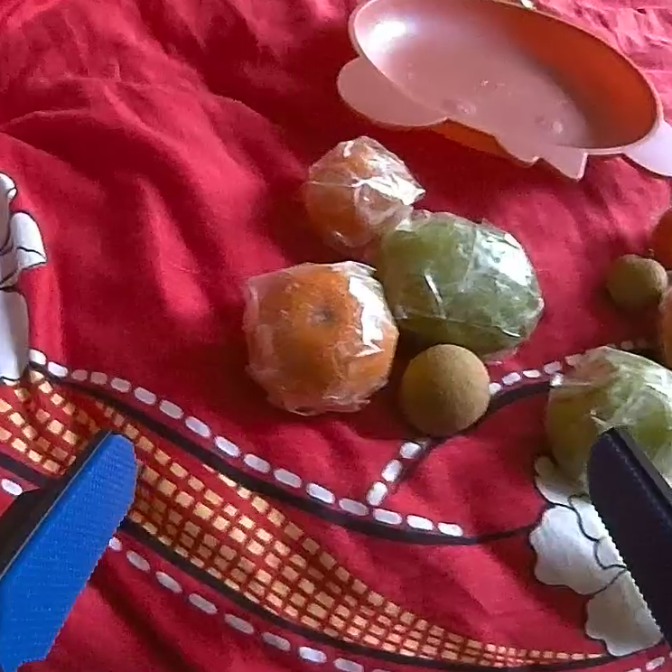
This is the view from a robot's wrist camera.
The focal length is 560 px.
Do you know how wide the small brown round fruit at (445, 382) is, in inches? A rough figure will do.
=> Roughly 1 inch.
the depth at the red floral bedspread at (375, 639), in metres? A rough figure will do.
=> Its depth is about 0.12 metres.
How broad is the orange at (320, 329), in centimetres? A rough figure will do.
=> Something like 4 centimetres.
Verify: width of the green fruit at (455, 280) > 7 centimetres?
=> No.
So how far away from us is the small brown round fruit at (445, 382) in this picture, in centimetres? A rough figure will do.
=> 15 centimetres.
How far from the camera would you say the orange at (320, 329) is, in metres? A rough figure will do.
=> The depth is 0.14 metres.
